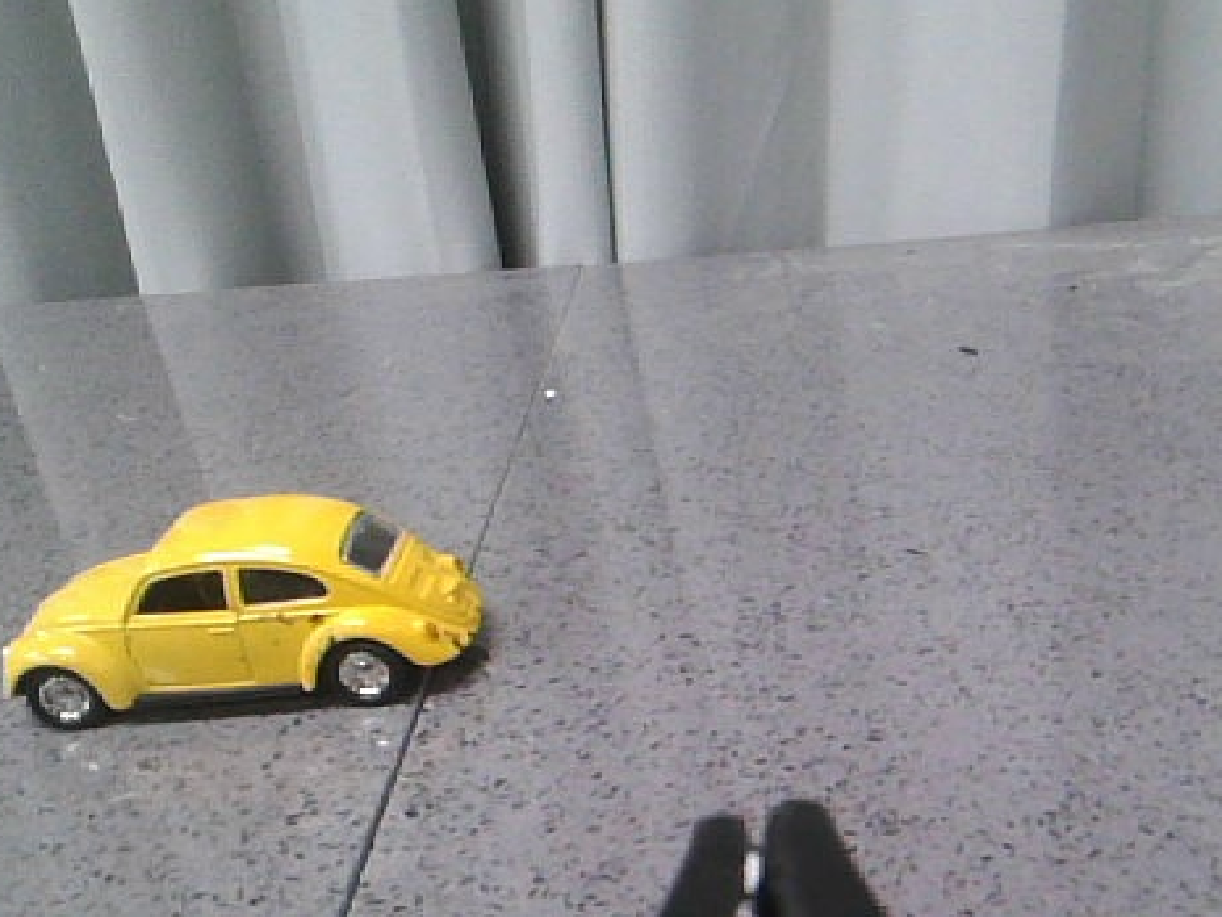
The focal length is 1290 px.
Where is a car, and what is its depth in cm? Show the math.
Location: (248, 613)
Edges: (230, 501), (247, 692)
Size in the image = √((247 − 230)² + (692 − 501)²) = 192 px
Physical size ≈ 4.6 cm
Distance from the camera = focal length × physical size ÷ size in the image = 1290 × 4.6 ÷ 192 = 30.9 cm
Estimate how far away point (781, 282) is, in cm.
61.6
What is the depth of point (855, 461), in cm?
41.3
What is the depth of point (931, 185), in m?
0.677
